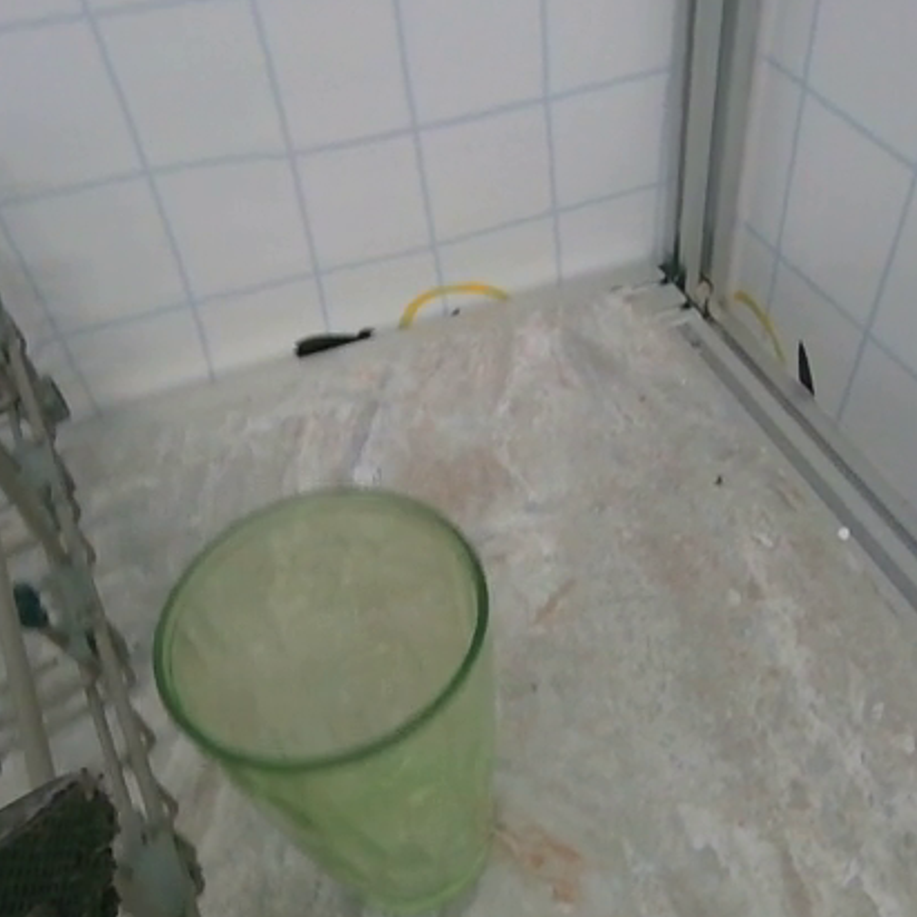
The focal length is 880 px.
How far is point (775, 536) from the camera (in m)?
0.399
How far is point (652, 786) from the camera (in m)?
0.325
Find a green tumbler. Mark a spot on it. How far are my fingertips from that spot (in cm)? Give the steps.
Where the fingertips would meet: pixel (533, 820), depth ≈ 9.5 cm
Green tumbler: pixel (320, 639), depth ≈ 26.0 cm
Forward = object depth - fingertip depth = 26.0 - 9.5 = 16.5 cm
Right of the fingertips ≈ -6.0 cm
Down from the fingertips ≈ 0.6 cm
Total distance = √(forward² + right² + down²) = √(16.5² + (-6.0)² + 0.6²) = 17.6 cm
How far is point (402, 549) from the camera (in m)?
0.244
